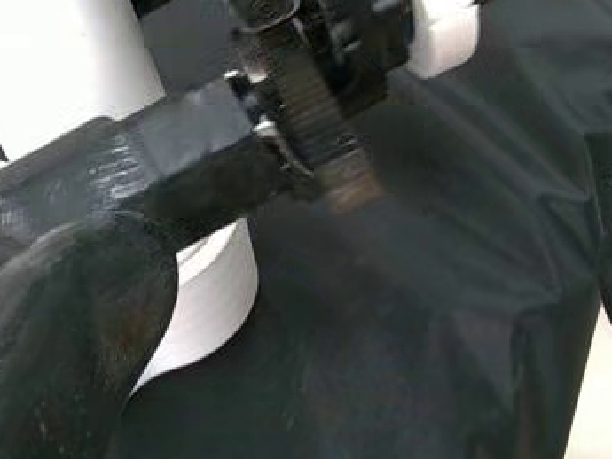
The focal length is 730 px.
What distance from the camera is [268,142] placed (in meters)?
0.122

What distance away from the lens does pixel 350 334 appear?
0.200 meters

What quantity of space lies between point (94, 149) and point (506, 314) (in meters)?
0.124

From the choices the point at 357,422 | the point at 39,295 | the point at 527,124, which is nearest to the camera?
the point at 39,295

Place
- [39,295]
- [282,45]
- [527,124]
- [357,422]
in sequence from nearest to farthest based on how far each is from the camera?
[39,295]
[282,45]
[357,422]
[527,124]

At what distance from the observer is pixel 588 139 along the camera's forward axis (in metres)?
0.246

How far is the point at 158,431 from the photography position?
0.190m

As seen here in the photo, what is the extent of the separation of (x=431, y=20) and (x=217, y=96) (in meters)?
0.038

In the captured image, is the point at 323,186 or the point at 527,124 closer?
the point at 323,186

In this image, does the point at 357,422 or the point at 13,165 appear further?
the point at 357,422

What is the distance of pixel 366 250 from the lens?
219mm

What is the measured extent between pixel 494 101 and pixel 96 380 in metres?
0.208

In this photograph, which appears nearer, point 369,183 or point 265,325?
point 369,183

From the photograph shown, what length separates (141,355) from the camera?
0.307 feet

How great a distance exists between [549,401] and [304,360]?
6.8cm

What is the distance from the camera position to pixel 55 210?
4.74 inches

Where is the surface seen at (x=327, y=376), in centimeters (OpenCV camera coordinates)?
(0.6, 3.8, 19.3)

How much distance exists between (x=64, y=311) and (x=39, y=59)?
0.269 feet

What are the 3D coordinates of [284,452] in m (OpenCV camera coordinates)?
(-0.005, 0.054, 0.181)

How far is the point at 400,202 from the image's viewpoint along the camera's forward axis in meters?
0.230

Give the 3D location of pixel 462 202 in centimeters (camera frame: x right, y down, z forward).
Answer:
(4.9, -0.9, 22.7)

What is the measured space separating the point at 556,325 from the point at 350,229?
0.066 m

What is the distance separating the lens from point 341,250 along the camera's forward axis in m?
0.220
